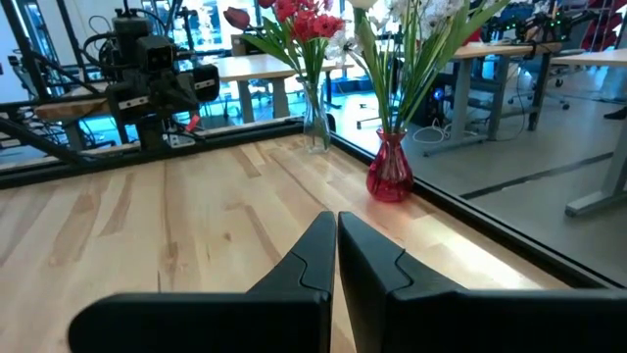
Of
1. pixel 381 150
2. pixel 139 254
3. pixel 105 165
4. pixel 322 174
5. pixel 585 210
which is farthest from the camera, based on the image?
pixel 585 210

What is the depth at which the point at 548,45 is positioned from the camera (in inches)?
112.43

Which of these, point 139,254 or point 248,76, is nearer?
point 139,254

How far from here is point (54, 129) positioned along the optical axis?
1.508 metres

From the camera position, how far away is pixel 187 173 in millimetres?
613

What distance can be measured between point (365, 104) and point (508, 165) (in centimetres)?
233.1

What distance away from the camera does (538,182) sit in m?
2.203

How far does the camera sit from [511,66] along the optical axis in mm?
3032

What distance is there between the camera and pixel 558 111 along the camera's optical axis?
372.2 cm

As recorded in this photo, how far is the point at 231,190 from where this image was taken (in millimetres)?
532

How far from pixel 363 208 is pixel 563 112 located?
437.6 centimetres

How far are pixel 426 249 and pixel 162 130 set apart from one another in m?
0.588

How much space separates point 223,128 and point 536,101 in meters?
3.407

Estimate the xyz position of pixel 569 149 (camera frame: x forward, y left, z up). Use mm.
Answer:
(2698, -2209, 206)

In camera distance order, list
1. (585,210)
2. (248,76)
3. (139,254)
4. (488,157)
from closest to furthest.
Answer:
(139,254)
(248,76)
(585,210)
(488,157)

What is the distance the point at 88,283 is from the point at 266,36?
0.468m

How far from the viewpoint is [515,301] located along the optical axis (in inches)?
1.40

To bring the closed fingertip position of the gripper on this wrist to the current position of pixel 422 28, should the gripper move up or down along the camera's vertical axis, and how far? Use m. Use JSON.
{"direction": "up", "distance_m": 0.203}

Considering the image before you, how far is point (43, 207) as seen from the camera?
1.686 feet

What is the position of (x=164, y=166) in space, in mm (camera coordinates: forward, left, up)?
(656, 305, 15)

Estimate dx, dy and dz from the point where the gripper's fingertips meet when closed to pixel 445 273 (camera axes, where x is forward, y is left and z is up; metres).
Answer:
(0.213, -0.125, -0.083)

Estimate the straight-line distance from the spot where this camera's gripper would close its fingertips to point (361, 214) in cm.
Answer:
33.5

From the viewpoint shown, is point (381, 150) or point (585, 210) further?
point (585, 210)

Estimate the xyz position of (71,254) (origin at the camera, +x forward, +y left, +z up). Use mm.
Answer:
(391, 299, -100)

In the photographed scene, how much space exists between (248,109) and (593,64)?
249.9 centimetres

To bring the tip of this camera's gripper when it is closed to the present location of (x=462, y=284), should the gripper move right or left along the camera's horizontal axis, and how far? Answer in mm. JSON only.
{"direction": "right", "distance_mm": 136}

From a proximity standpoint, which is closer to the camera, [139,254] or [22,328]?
[22,328]
